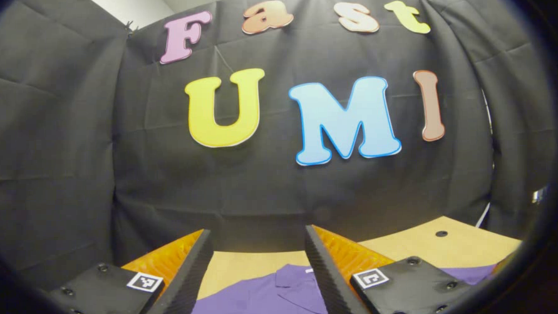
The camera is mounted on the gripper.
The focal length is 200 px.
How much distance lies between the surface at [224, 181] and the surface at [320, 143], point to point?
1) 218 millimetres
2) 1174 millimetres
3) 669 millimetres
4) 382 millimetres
4
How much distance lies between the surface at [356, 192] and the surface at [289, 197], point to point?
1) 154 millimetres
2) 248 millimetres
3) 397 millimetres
2
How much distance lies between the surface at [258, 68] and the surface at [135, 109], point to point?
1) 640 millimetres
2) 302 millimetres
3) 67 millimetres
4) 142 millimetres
1
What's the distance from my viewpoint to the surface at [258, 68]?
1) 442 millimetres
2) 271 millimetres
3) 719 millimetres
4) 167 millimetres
3
